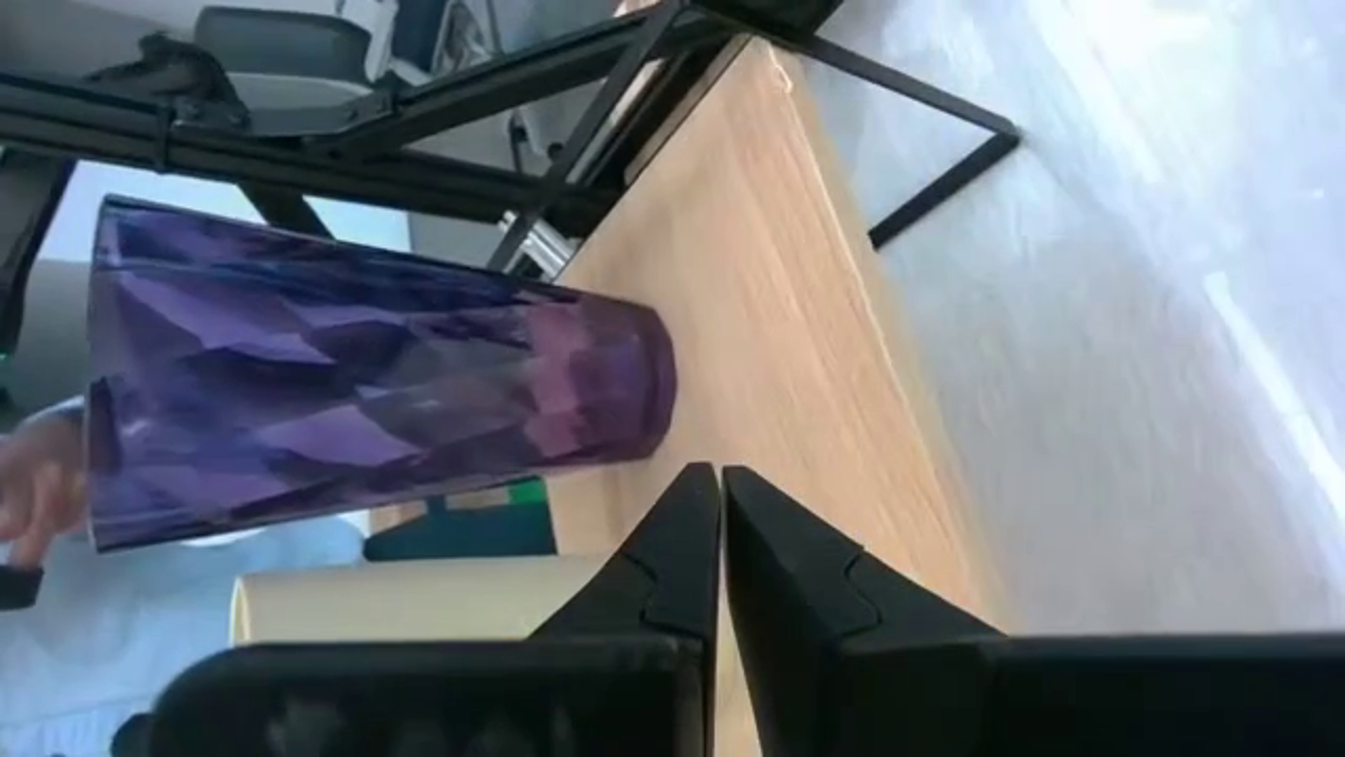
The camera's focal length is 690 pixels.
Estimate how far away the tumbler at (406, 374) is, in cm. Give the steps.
Physical size ≈ 15.7 cm
Endpoints: (93, 374), (675, 374)
Size in the image = 675 − 93 = 582 px
Distance from the camera = focal length × physical size ÷ size in the image = 690 × 15.7 ÷ 582 = 18.6 cm
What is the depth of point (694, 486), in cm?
9.5
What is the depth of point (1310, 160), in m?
0.218
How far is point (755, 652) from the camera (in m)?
0.086
